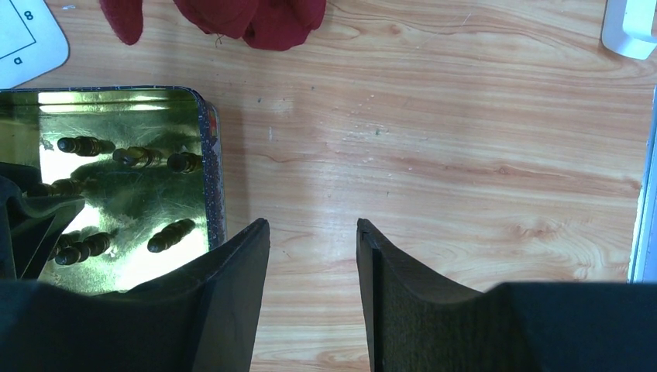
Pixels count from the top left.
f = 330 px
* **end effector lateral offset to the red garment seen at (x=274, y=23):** 33 millimeters to the left
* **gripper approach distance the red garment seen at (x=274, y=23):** 171 millimeters
